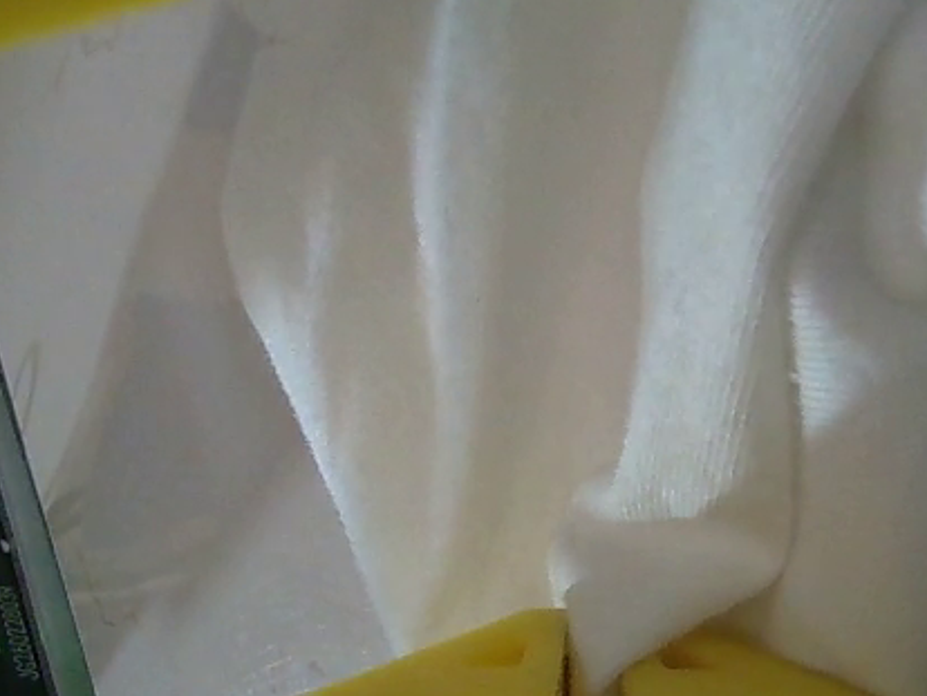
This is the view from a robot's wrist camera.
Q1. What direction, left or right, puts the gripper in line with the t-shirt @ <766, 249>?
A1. right

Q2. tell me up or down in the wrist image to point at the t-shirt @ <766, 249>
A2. up

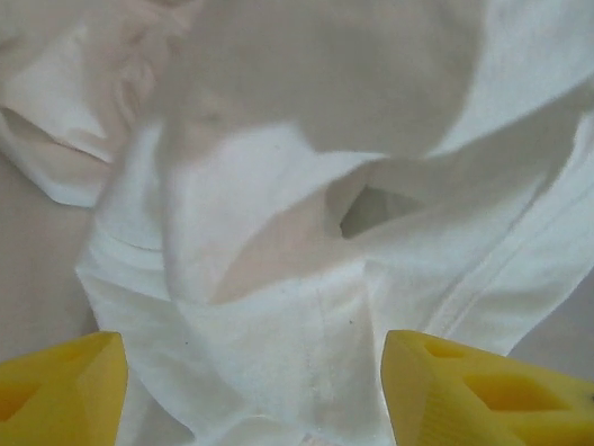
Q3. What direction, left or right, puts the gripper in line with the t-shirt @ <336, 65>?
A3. right

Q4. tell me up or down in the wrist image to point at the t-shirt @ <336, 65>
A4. up

